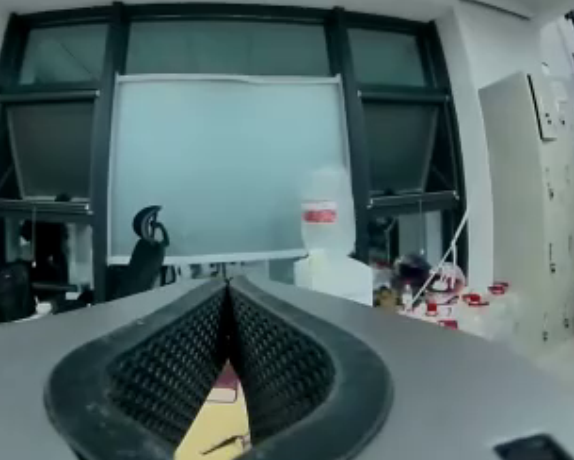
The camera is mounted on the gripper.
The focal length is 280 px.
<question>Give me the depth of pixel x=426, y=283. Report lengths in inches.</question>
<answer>Approximately 73.5 inches.</answer>
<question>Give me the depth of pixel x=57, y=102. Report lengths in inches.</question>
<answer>Approximately 53.9 inches.</answer>
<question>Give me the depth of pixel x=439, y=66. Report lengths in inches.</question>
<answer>Approximately 78.2 inches.</answer>
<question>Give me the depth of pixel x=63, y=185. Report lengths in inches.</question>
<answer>Approximately 62.2 inches.</answer>
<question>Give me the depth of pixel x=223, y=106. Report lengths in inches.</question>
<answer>Approximately 66.4 inches.</answer>
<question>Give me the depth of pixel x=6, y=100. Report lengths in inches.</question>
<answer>Approximately 48.4 inches.</answer>
